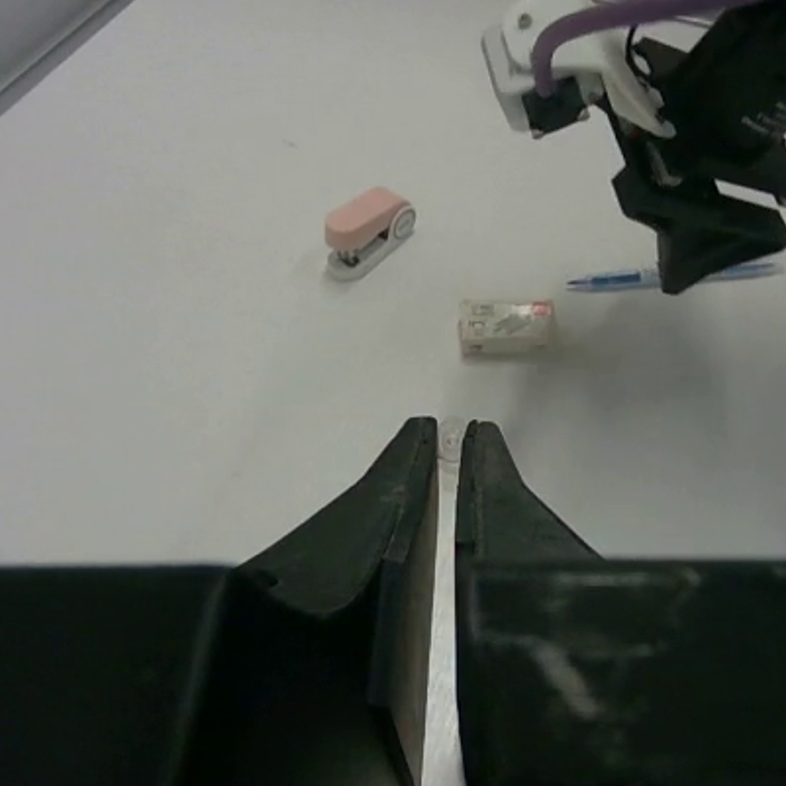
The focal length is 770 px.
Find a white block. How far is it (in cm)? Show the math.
Location: (508, 324)
Opposite edges: (459, 329), (555, 329)
Size in the image = 555 − 459 = 96 px
True size ≈ 5.6 cm
Depth = focal length × true size / size in the image = 770 × 5.6 / 96 = 44.9 cm
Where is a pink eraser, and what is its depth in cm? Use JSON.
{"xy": [371, 226], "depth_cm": 46.8}
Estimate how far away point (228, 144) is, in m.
0.550
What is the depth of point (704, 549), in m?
0.387
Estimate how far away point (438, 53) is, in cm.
62.8
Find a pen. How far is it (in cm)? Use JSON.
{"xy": [632, 279], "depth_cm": 49.0}
